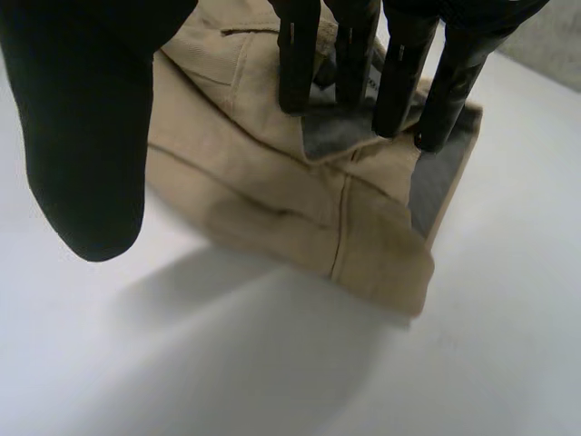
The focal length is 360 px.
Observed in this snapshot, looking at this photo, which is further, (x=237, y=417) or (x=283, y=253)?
(x=283, y=253)

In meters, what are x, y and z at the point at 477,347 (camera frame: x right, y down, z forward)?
(0.085, 0.059, 0.159)

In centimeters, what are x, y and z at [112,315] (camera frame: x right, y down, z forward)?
(-6.9, 4.0, 14.1)

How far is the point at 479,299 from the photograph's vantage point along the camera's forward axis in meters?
0.178

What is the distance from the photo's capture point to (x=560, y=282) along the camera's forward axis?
19.9 centimetres

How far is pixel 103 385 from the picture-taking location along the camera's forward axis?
126 mm

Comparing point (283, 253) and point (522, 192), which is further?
point (522, 192)

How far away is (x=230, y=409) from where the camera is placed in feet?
0.420

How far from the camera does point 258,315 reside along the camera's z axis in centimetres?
15.0

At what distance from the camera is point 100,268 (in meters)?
0.150

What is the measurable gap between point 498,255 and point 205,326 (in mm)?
166

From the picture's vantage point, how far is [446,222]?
8.30 inches

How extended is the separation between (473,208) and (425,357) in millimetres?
117

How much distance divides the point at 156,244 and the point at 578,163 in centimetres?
36.8

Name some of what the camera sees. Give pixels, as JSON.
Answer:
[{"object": "shorts", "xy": [271, 200]}, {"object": "waistband", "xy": [337, 136]}]

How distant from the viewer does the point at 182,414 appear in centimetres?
12.4

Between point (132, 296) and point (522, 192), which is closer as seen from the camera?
point (132, 296)

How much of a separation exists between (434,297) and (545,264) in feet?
0.280
